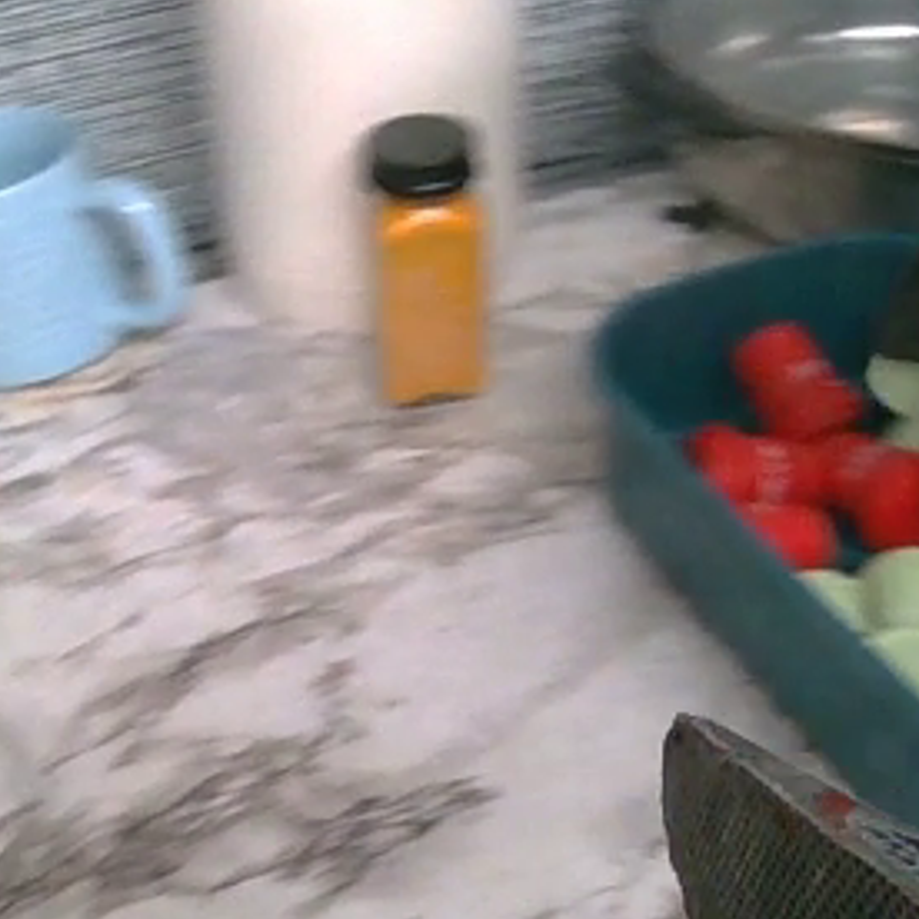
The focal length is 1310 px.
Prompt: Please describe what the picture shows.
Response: The picture shows a marble-patterned surface holding a mug, a small container with a dark lid, a white cylindrical object, a metallic object and a teal bin containing red and pale green items, with part of a dark textured gripper finger in the lower right corner.

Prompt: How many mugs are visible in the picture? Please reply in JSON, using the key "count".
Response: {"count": 1}

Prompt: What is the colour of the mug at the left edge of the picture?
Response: The mug is light blue.

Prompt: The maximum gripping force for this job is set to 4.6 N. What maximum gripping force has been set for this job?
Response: The maximum gripping force has been set to 4.6 N.

Prompt: Quick check: the item at (424, 264) wider than 0.067m?
Response: No

